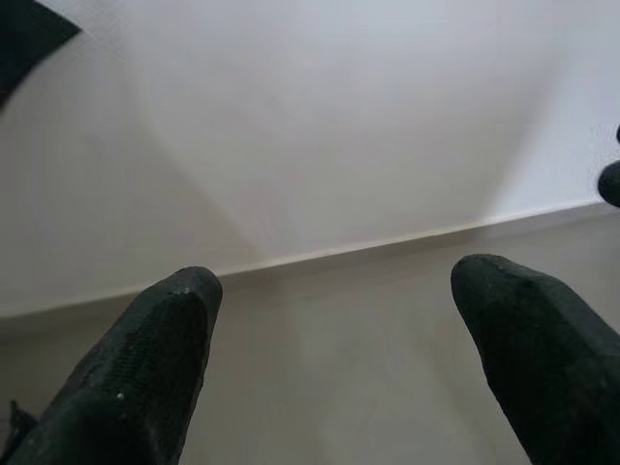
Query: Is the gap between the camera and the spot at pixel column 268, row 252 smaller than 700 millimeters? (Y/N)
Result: N.
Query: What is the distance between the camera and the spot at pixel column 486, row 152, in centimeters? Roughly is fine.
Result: About 94 centimeters.
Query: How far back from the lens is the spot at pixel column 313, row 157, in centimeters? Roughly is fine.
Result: Looks like 81 centimeters.
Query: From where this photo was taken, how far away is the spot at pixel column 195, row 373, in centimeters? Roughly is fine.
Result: The camera is 8 centimeters from the spot at pixel column 195, row 373.
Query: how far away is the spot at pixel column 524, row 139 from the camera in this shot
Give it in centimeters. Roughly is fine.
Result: The spot at pixel column 524, row 139 sits about 95 centimeters away.
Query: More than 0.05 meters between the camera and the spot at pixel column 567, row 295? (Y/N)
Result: Y.
